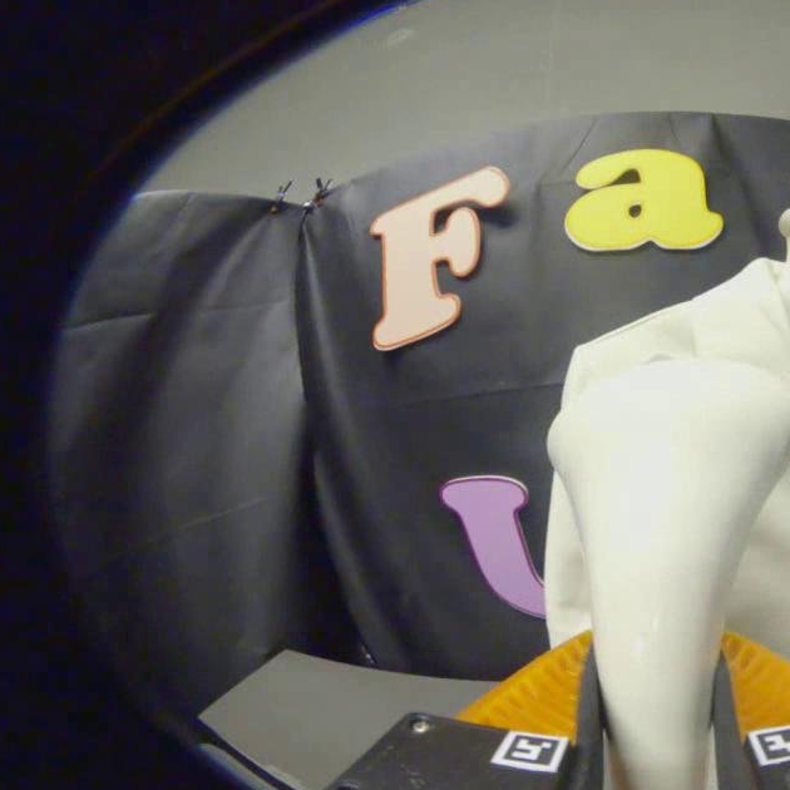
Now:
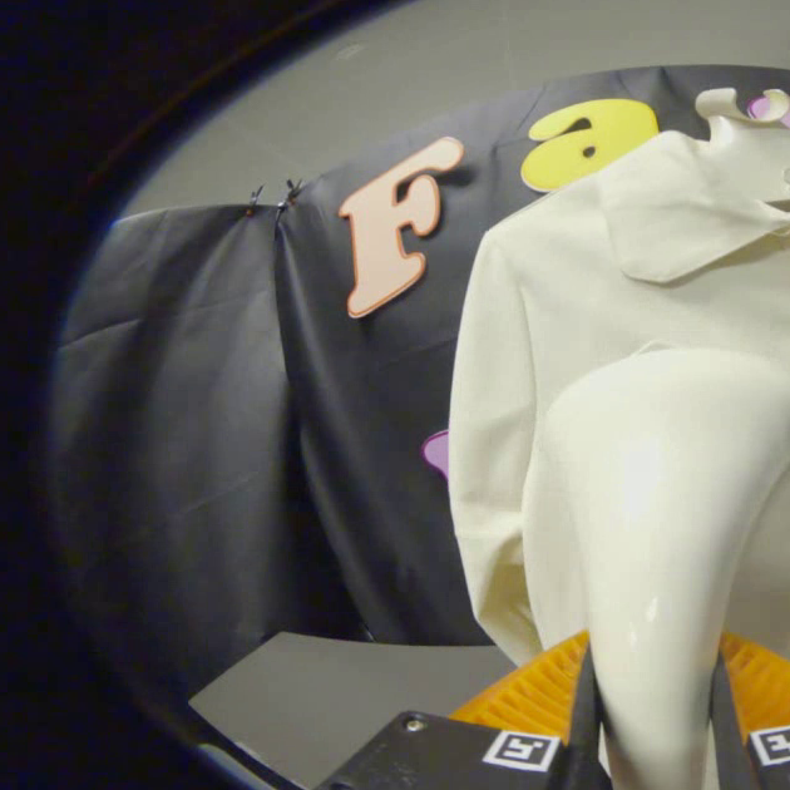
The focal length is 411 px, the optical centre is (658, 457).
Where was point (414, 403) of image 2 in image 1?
[434, 446]
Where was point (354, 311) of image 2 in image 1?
[380, 343]
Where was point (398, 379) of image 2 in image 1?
[422, 421]
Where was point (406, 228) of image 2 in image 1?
[443, 264]
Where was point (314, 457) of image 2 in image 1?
[327, 484]
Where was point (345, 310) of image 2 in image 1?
[370, 340]
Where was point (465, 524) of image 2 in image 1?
[555, 617]
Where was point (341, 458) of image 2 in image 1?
[355, 489]
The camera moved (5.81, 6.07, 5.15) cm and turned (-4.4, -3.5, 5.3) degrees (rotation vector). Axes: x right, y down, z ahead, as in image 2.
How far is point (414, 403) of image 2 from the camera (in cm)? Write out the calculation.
Same point in image 1: (434, 446)
Lens distortion: too large to triangulate
Estimated depth ~ 53.0 cm
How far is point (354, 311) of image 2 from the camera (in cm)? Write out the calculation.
Same point in image 1: (380, 343)
Lens distortion: too large to triangulate
Estimated depth ~ 49.5 cm
